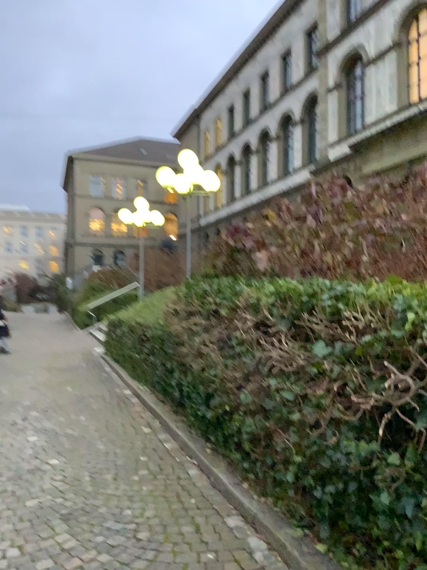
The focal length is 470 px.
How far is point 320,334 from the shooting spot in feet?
8.89

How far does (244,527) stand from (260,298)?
1.51m

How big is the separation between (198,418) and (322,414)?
192 cm

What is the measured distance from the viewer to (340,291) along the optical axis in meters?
2.71

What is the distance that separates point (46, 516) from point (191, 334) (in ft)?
7.08

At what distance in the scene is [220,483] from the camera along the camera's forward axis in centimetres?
359

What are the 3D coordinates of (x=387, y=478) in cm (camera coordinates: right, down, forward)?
(79, 91, 214)

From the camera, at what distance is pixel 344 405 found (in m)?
2.51

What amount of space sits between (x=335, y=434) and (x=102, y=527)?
62.4 inches

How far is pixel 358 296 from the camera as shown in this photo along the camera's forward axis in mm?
2564

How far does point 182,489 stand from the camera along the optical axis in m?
3.52

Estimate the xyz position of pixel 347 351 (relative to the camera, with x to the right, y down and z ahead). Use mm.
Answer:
(709, 385, 2486)

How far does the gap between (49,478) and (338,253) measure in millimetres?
2965

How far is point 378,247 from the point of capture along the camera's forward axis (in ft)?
11.9

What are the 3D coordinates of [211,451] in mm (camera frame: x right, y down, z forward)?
(-11, 1486, 4043)

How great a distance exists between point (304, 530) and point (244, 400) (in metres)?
0.89

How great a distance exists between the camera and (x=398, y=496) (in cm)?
205

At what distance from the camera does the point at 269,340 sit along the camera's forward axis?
3.24m
